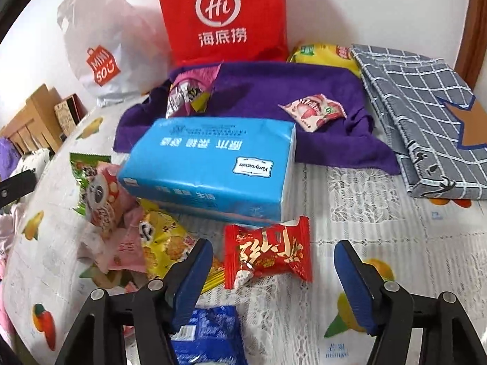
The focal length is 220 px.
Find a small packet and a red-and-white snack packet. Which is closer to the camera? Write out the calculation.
Small packet: at (279, 248), depth ≈ 15.0 cm
Red-and-white snack packet: at (312, 111), depth ≈ 25.2 cm
Depths: 15.0 < 25.2
Closer: small packet
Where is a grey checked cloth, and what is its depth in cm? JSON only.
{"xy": [417, 95], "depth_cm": 28.2}
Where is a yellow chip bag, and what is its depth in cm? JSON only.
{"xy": [318, 53], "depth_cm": 34.2}
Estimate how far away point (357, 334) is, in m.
0.12
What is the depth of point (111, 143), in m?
0.28
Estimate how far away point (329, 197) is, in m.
0.20
